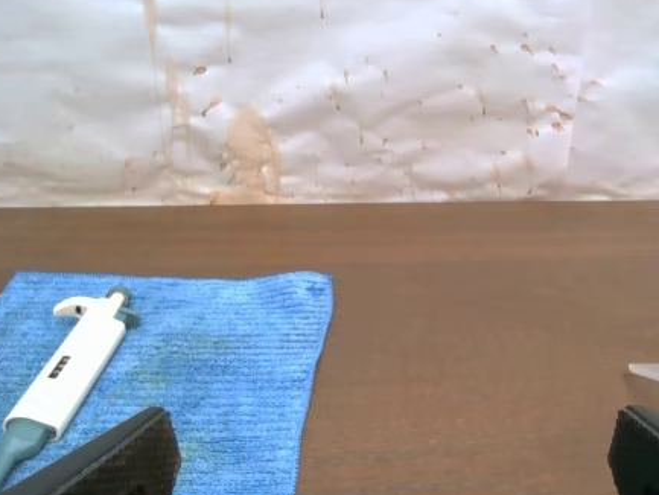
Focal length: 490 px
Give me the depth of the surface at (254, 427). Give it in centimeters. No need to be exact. About 31 centimeters
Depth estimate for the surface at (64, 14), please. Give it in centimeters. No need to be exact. About 55 centimeters
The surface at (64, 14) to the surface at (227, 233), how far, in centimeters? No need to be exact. About 28 centimeters
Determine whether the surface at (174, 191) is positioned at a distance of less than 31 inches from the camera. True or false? True
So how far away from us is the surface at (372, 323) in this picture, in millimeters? About 406 millimeters
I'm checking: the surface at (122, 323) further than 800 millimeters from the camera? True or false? False
